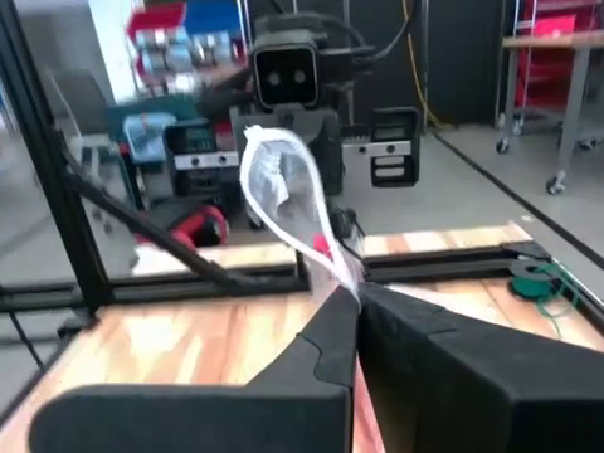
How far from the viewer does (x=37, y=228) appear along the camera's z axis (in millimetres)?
3096

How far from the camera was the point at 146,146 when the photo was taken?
240.4cm

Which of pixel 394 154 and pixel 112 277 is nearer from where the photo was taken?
pixel 394 154

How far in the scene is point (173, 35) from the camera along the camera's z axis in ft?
7.98

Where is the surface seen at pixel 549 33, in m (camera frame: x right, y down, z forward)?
(2.126, -1.661, 3.408)

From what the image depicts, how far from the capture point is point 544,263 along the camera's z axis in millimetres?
607

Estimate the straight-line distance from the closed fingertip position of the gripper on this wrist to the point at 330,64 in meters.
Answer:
0.24

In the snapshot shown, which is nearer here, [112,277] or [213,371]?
[213,371]

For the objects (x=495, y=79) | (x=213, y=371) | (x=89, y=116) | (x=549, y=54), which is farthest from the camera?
(x=495, y=79)

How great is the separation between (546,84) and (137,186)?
3.95 m

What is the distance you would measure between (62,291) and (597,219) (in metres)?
2.79

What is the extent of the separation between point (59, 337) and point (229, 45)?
311.6 cm

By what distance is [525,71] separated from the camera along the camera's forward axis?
3976 millimetres

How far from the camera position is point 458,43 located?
13.891 ft

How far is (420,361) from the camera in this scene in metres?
0.07

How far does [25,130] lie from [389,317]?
639 millimetres

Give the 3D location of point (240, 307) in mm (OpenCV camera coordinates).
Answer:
(-96, 128, 643)

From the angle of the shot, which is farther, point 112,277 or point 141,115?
point 141,115

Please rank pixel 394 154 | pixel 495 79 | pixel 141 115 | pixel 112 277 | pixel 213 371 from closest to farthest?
pixel 394 154
pixel 213 371
pixel 112 277
pixel 141 115
pixel 495 79

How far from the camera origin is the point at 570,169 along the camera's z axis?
10.648 ft

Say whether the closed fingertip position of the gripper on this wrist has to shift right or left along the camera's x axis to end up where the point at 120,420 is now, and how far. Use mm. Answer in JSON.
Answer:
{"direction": "left", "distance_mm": 30}

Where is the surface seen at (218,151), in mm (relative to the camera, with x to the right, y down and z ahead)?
(-61, -55, 301)

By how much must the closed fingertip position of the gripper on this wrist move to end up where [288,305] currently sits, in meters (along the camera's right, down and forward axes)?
(-0.034, 0.104, 0.528)

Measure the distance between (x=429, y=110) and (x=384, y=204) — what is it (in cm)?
214.6

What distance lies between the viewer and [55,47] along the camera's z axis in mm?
4015

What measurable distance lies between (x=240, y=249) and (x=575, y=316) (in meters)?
0.58

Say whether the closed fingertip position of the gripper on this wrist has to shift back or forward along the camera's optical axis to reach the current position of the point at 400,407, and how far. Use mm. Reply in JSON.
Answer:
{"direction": "back", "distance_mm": 50}
